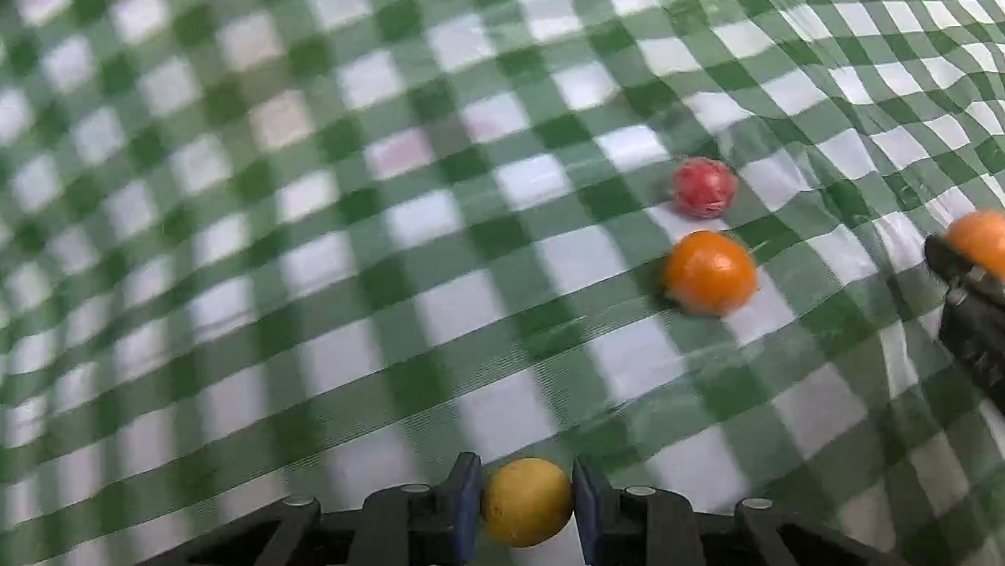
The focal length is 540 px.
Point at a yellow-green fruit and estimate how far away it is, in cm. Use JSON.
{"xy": [527, 503], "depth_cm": 12.6}
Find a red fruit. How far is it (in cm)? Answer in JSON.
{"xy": [703, 184], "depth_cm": 24.2}
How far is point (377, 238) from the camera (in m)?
0.27
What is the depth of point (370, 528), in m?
0.08
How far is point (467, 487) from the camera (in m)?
0.12
